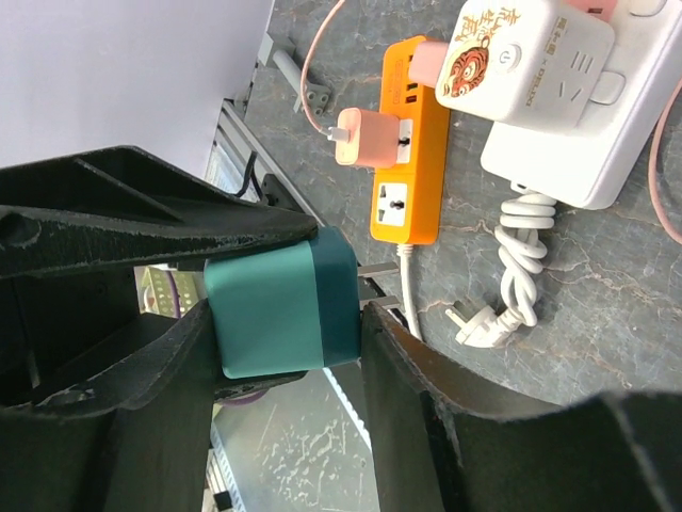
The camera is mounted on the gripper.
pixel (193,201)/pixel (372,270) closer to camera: pixel (193,201)
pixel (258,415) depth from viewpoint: 647 millimeters
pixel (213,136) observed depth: 758 millimeters
